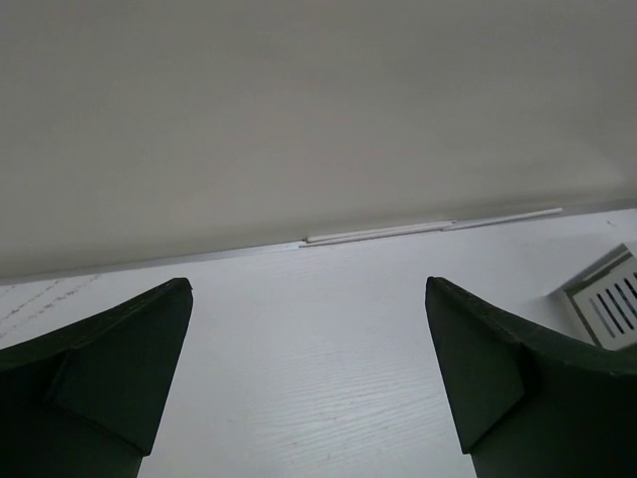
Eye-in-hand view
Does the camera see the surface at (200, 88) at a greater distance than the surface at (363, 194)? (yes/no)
no
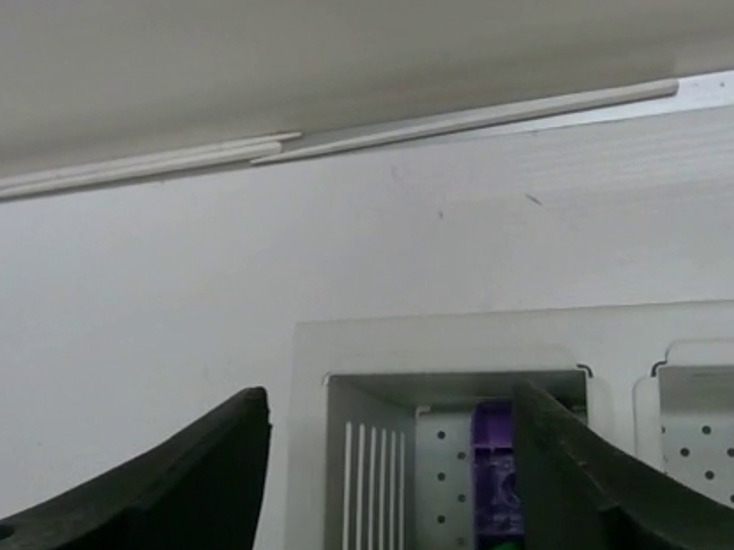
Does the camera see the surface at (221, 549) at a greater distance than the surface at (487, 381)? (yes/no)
no
